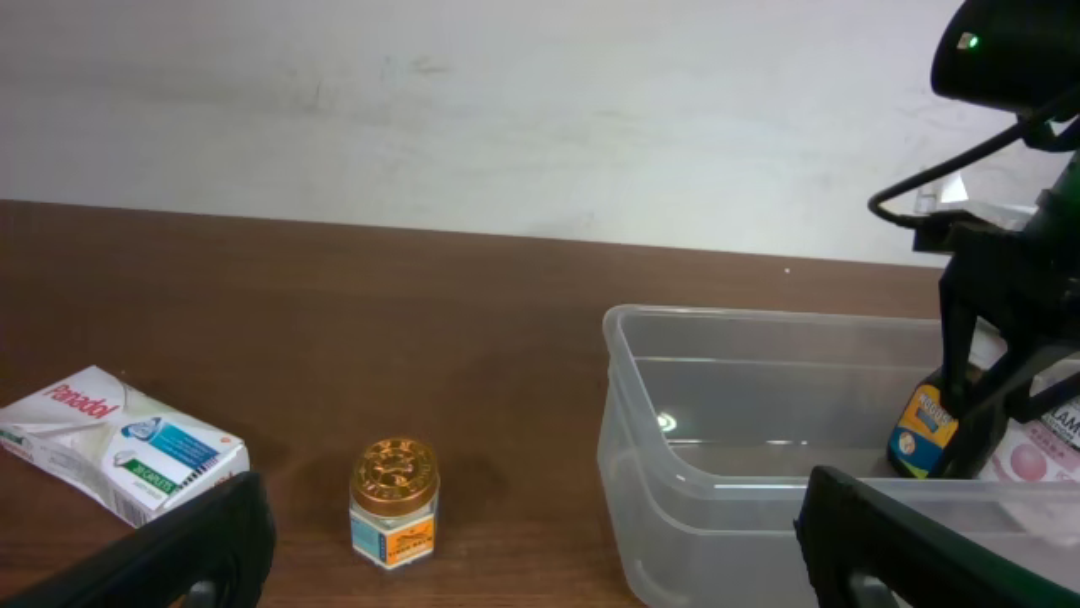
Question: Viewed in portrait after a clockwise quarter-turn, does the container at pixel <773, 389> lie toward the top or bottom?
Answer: bottom

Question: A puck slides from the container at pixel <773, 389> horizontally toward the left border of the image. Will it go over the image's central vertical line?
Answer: yes

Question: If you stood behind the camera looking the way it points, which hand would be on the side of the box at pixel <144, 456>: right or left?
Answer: left

